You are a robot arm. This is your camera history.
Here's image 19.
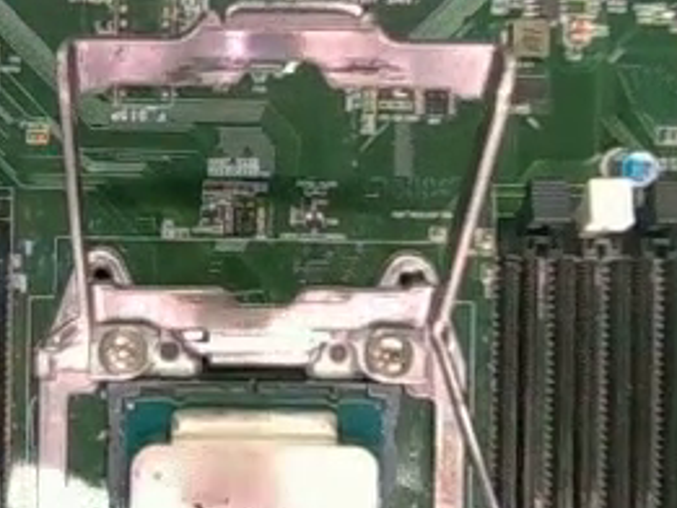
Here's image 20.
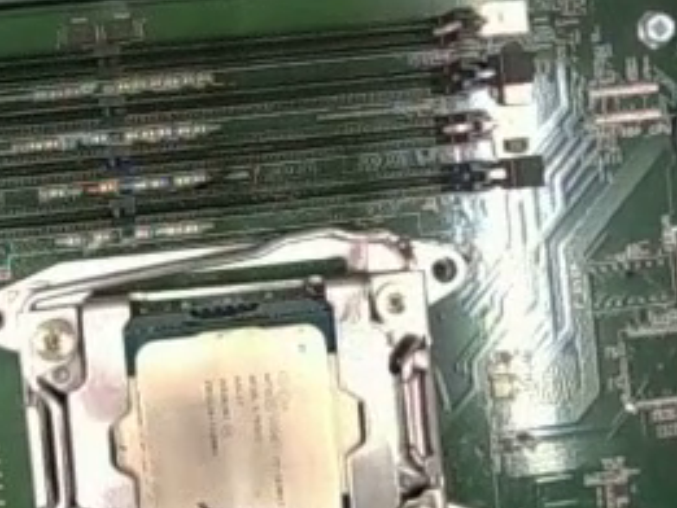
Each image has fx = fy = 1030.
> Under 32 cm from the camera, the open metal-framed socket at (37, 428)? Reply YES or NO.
YES.
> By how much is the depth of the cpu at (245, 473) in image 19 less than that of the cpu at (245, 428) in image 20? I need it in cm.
2.9 cm.
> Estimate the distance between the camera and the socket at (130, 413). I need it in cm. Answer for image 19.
18.0 cm.
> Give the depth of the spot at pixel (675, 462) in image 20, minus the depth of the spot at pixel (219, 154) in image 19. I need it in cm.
5.4 cm.
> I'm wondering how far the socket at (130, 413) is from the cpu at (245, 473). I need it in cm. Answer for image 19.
2.2 cm.
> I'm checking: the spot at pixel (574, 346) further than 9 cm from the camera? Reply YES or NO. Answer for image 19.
YES.
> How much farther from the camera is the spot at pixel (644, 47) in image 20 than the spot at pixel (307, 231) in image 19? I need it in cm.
4.3 cm.
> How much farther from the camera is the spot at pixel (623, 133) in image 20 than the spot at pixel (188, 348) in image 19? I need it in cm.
5.1 cm.
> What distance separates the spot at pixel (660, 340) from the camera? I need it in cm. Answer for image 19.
19.6 cm.
